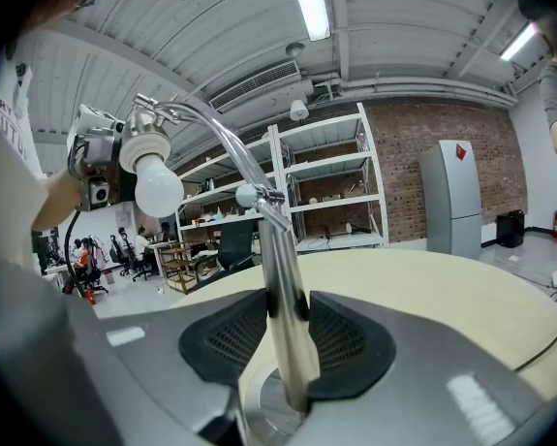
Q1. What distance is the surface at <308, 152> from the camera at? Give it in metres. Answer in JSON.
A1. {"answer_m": 1.920}

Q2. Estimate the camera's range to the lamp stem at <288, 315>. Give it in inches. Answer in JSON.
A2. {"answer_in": 3.8}

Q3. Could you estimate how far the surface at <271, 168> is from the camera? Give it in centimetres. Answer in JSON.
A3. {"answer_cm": 214.8}

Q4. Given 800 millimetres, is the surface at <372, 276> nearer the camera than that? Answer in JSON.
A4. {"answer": true}

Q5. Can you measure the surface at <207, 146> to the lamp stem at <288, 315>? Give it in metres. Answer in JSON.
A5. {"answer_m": 3.145}

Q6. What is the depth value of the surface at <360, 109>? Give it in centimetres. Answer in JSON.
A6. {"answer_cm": 106.8}

